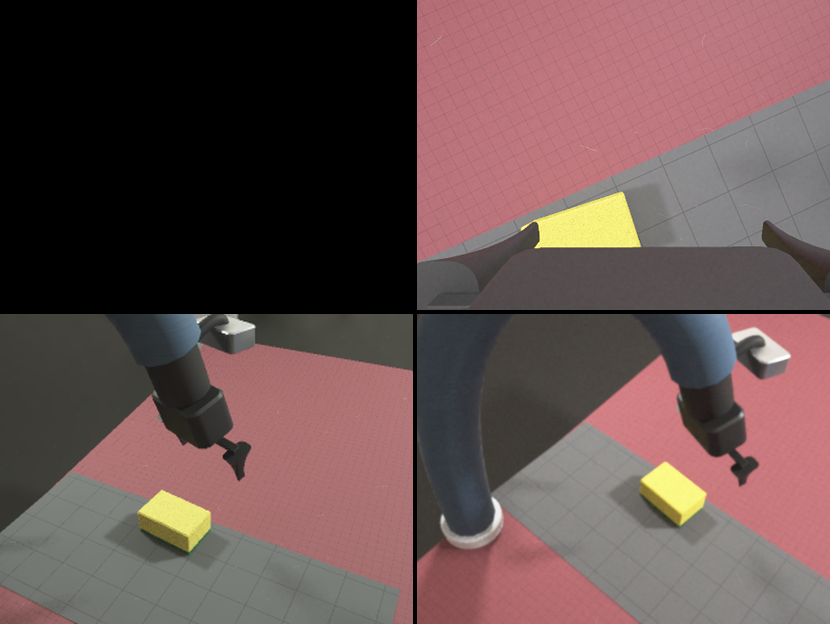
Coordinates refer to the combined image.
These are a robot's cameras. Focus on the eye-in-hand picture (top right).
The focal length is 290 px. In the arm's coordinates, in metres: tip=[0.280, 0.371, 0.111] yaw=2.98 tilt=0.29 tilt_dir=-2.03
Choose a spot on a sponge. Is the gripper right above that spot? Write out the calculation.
Sponge: pixel (590, 225)
Where the gripper would land: (637, 200)
Gap right in the picture ~ -0.041 m
Gap up in the picture ~ -0.017 m
Picture right, in the arm's axes = (cos(yaw), sin(yaw)) = (cos(2.98), sin(2.98)) = (-0.987, 0.161)
Picture up, in the arm's axes = (-sin(yaw), cos(yaw)) = (-0.161, -0.987)
Move = gap right * picture right + gap up * picture up = -0.041 * (-0.987, 0.161) + (-0.017) * (-0.161, -0.987) = (0.043, 0.010) m
Goal = tip + move = (0.280, 0.371) + (0.043, 0.010) = (0.323, 0.381) m
Distance to move = sqrt(0.043**2 + 0.010**2) = 0.044 m
Lined up (within 0.02 m)? 0.044 >= 0.02, so no
